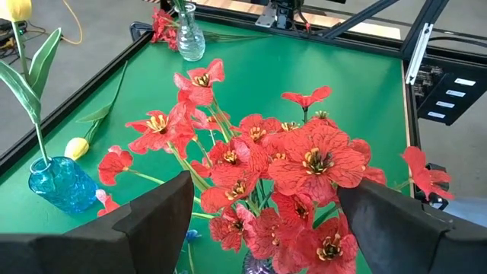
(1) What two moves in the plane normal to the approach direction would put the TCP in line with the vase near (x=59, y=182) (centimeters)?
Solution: left 28.1, then down 12.4
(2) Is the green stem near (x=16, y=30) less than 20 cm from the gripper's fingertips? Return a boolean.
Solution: false
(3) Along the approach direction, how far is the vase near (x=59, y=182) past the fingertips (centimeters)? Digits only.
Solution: 21.4
